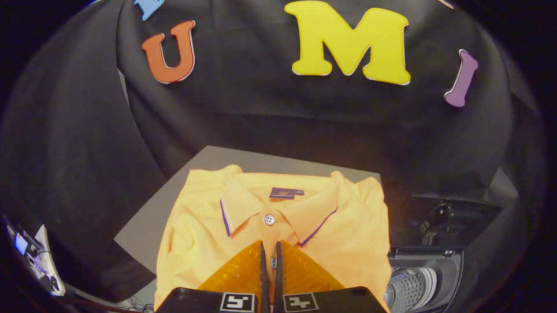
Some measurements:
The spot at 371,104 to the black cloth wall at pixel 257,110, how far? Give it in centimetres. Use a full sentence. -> The Euclidean distance from the spot at 371,104 to the black cloth wall at pixel 257,110 measures 36.7 centimetres.
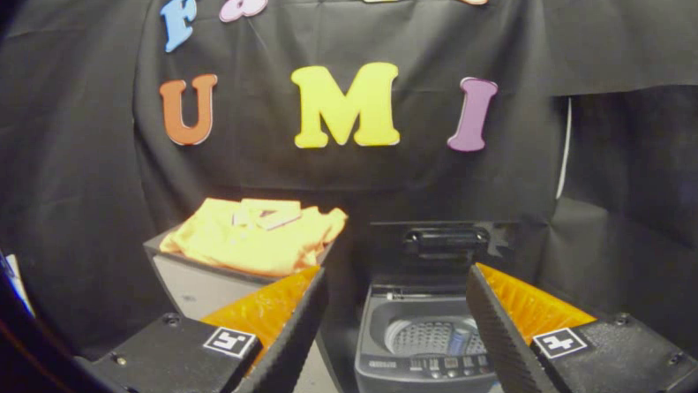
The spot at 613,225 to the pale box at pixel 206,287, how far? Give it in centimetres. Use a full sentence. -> The Euclidean distance from the spot at 613,225 to the pale box at pixel 206,287 measures 107.3 centimetres.
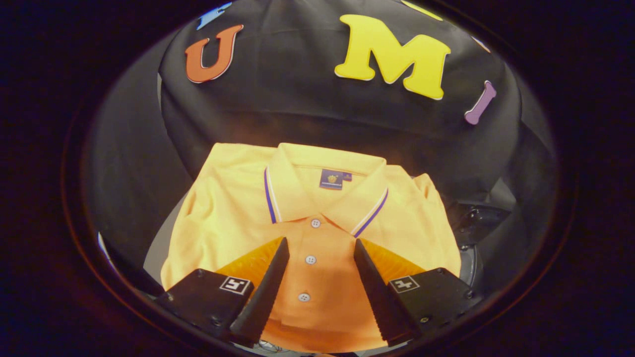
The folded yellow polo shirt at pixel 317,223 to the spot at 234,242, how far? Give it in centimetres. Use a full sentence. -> The Euclidean distance from the folded yellow polo shirt at pixel 317,223 to the spot at 234,242 measures 9.3 centimetres.
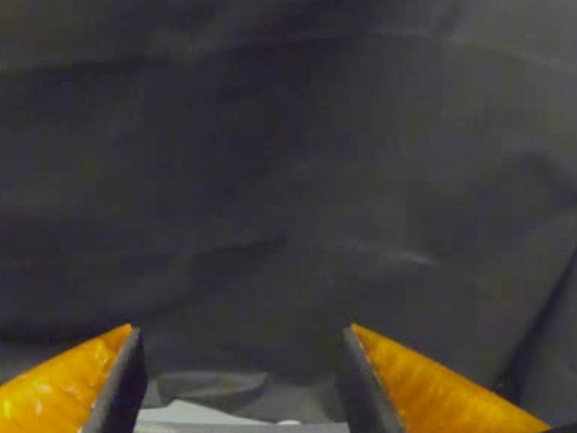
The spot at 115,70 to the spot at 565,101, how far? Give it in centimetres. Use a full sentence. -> The Euclidean distance from the spot at 115,70 to the spot at 565,101 measures 48.4 centimetres.
